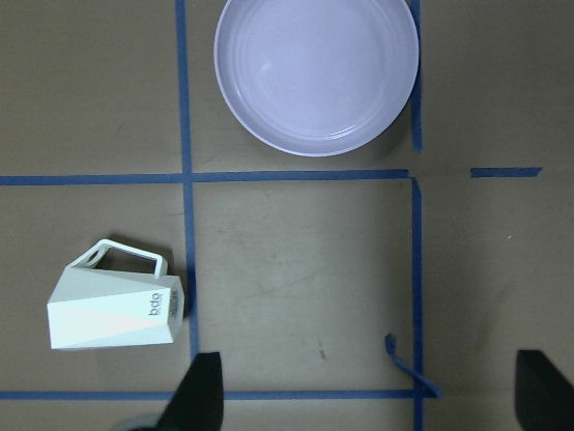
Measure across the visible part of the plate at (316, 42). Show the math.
True size ≈ 20.0 cm
Opposite edges: (213, 52), (418, 52)
Apparent size = 418 - 213 = 205 px
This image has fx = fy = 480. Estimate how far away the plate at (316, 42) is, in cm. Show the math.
Depth = focal length × true size / apparent size = 480 × 20.0 / 205 = 46.8 cm
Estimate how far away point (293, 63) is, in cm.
49.1
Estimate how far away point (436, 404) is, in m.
0.522
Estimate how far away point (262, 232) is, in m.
0.510
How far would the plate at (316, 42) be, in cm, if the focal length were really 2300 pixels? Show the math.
Depth = focal length × true size / apparent size = 2300 × 20.0 / 205 = 224.4 cm
